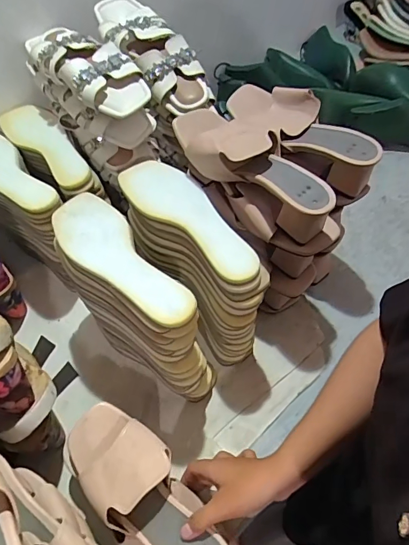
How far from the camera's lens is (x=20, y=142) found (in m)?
0.67

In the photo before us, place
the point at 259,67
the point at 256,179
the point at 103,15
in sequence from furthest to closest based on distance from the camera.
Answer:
the point at 259,67 > the point at 103,15 > the point at 256,179

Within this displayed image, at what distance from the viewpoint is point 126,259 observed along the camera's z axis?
19.24 inches

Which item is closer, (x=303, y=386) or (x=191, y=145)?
(x=191, y=145)

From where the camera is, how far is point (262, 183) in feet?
1.64

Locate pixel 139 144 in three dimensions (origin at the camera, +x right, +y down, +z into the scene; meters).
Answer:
(-0.096, -0.190, 0.630)

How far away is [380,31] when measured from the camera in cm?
91.3

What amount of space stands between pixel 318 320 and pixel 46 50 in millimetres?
561

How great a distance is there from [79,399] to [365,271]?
495 mm

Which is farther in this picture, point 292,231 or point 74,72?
point 74,72

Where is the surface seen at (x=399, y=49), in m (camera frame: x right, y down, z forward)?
(0.430, -0.490, 0.912)

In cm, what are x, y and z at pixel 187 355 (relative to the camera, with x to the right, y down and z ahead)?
(-2.0, 9.9, 49.6)

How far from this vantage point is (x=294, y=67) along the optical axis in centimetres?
90.4

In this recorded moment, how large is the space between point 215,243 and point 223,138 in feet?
0.42

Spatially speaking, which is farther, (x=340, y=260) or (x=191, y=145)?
(x=340, y=260)

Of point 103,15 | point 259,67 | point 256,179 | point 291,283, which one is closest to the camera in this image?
point 256,179

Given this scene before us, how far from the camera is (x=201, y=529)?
16.26 inches

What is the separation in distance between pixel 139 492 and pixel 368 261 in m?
0.51

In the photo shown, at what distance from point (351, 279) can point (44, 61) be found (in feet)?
1.88

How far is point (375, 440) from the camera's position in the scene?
31.1 centimetres

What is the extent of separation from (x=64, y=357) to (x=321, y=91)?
68.9 cm

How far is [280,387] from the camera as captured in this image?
1.928 ft

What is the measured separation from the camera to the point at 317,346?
2.014ft
